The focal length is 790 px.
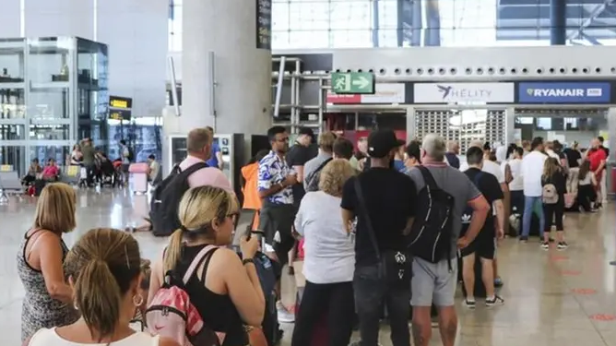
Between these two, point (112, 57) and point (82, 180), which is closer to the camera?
point (82, 180)

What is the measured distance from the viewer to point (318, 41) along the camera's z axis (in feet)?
93.2

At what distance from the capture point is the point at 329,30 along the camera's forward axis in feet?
92.7

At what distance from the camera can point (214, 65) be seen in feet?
41.6

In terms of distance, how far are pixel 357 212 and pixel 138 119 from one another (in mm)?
35276

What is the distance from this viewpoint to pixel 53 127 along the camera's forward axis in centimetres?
3145

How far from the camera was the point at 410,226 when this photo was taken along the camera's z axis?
520 cm

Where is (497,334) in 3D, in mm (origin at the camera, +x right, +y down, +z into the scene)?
(1728, 1471, 7296)

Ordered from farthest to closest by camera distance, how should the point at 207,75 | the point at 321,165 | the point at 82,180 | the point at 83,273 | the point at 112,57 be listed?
the point at 112,57 > the point at 82,180 > the point at 207,75 > the point at 321,165 > the point at 83,273

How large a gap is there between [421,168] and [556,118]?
19.8 m

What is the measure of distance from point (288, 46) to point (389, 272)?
23.8m

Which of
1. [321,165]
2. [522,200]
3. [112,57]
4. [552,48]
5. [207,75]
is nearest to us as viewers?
[321,165]

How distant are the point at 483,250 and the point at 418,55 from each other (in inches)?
657

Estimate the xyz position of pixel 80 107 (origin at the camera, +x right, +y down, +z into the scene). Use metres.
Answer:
(-9.25, -2.66, 32.02)

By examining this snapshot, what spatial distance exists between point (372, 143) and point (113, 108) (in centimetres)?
3047

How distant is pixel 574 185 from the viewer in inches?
746

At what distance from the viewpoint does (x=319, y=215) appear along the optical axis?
17.8ft

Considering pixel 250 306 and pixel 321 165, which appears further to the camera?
pixel 321 165

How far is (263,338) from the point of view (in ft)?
11.1

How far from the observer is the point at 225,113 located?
1285cm

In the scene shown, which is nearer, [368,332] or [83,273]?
[83,273]

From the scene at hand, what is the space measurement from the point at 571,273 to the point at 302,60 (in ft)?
16.5

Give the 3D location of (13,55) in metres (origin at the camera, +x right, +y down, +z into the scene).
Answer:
(-11.78, -4.68, 31.37)
